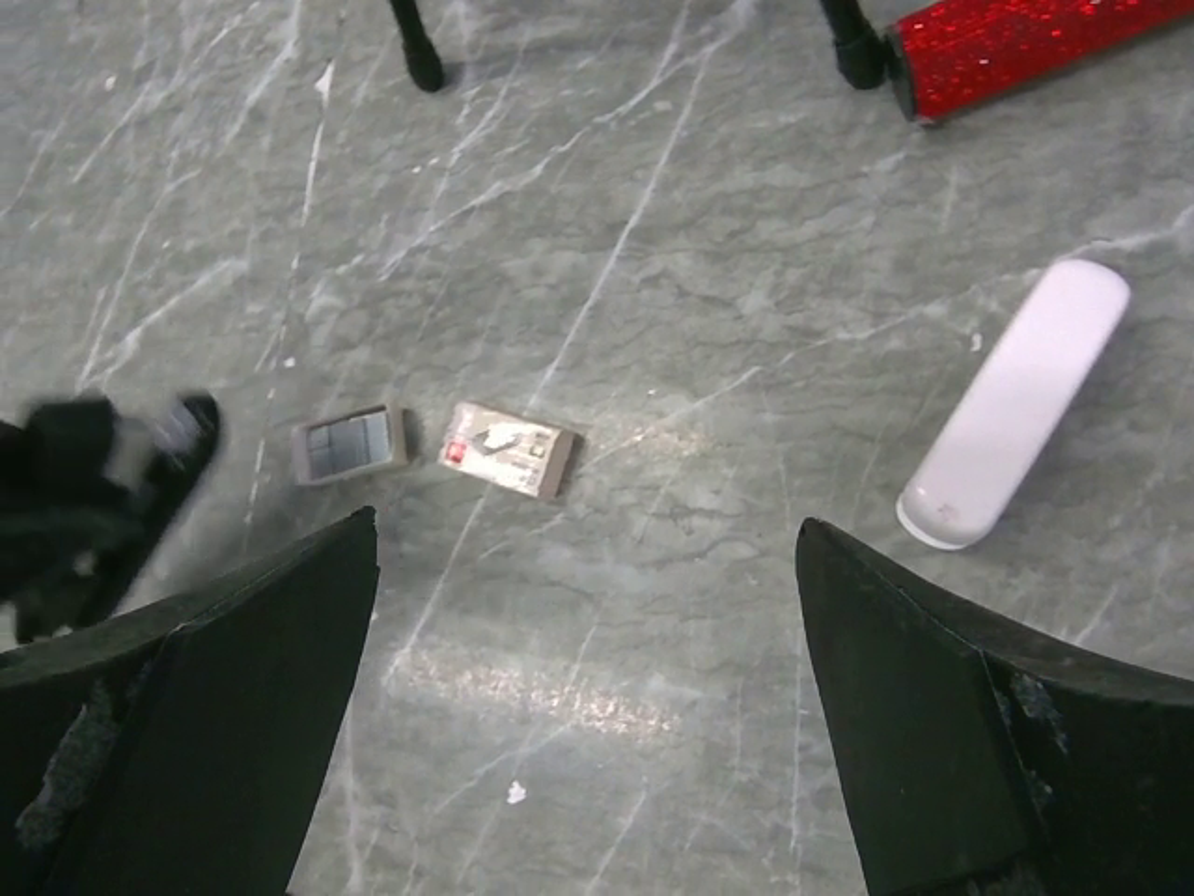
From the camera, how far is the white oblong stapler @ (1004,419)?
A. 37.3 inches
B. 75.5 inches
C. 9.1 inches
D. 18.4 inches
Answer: C
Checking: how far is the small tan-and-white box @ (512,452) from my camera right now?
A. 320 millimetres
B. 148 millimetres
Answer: A
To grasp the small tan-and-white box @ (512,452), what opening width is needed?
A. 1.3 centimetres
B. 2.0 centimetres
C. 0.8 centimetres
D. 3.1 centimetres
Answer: D
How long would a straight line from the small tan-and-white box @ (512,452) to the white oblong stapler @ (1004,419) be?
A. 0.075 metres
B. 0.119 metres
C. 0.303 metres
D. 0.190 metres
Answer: D
